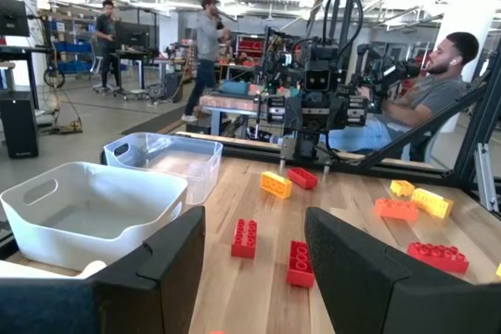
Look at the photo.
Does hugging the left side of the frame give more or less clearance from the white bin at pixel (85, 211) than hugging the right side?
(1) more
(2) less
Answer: 2
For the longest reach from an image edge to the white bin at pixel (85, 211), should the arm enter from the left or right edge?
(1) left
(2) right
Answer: 2
